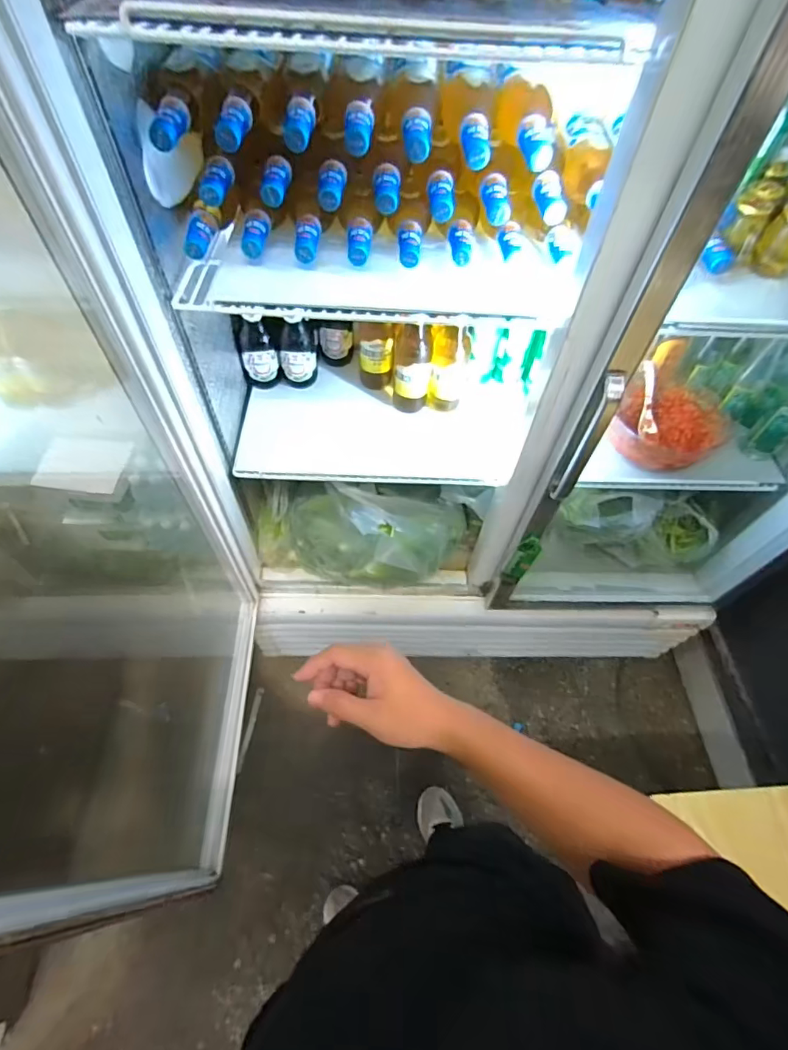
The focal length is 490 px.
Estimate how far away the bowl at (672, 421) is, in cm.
94.4
